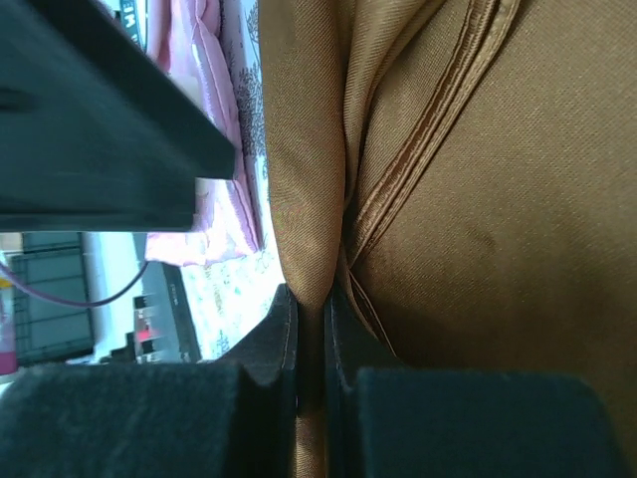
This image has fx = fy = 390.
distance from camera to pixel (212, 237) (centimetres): 23.5
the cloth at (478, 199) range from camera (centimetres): 9.2
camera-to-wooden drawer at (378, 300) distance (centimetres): Not found.
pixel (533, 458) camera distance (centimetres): 2.9
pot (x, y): Pot not visible.
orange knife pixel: No orange knife in view.
